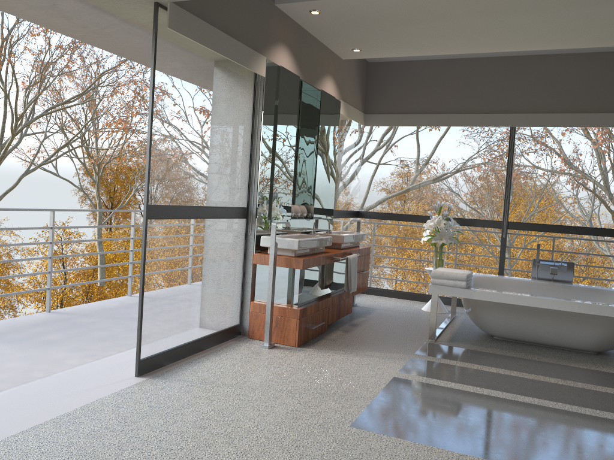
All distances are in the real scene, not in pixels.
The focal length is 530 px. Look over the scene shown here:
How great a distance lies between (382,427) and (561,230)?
4.17 meters

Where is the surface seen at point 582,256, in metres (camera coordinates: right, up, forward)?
(16.15, -1.88, 31.17)

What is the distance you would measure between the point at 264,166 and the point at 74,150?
121 feet

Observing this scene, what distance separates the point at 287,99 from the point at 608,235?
151 inches

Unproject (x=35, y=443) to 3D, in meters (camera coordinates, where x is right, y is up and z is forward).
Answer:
(-1.22, -0.99, 2.39)

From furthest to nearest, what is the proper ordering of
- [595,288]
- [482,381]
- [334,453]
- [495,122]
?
[495,122] > [595,288] > [482,381] > [334,453]

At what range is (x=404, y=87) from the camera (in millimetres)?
6666

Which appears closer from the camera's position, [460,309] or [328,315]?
[328,315]

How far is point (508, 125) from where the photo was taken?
6.18 m

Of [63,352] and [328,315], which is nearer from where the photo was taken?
[63,352]

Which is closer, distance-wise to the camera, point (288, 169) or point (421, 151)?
point (288, 169)

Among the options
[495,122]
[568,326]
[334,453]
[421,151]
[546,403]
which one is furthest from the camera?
[421,151]

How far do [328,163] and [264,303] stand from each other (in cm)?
202

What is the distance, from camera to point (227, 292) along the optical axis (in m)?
6.52

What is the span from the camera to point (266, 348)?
4.13 metres

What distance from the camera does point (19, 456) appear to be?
2.27 m

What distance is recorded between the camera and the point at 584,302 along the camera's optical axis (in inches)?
168

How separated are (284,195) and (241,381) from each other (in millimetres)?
1932

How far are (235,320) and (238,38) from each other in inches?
144

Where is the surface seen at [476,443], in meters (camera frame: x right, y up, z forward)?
(0.86, -1.11, 2.69)

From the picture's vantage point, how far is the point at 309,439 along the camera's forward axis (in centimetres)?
261

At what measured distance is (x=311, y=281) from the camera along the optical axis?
14.8ft

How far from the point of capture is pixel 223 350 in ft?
13.2
